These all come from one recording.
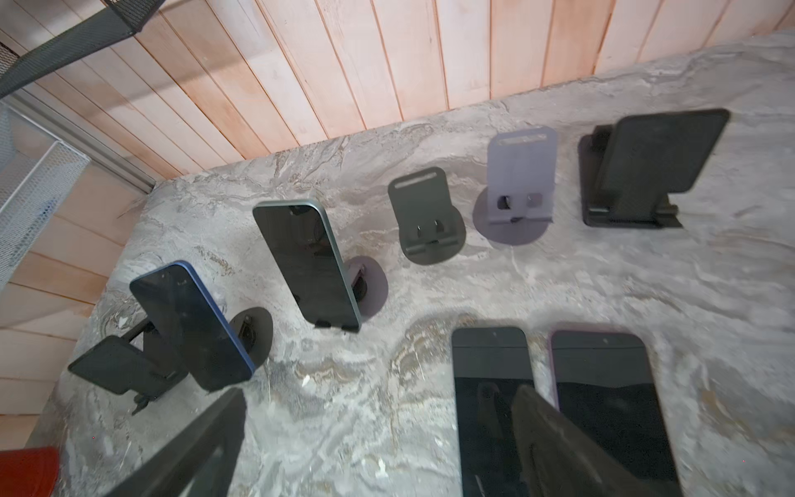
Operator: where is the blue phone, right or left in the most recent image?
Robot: Left.
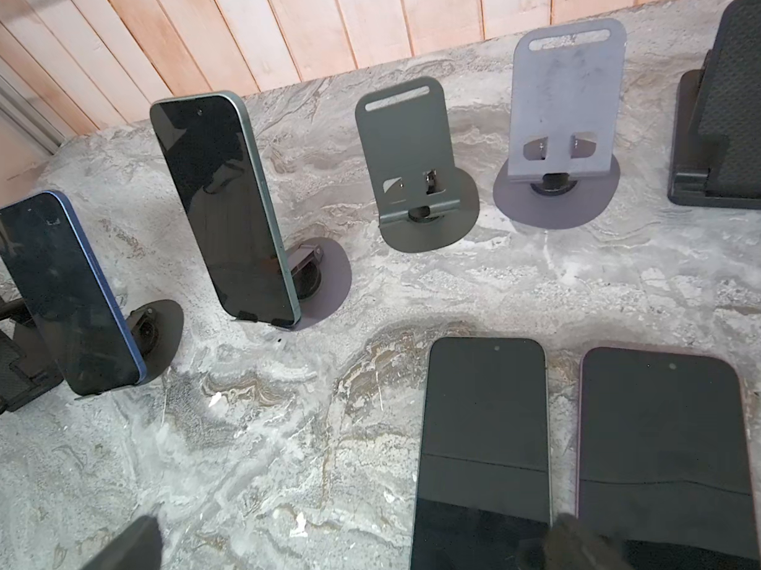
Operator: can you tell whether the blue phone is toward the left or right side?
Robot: Left.
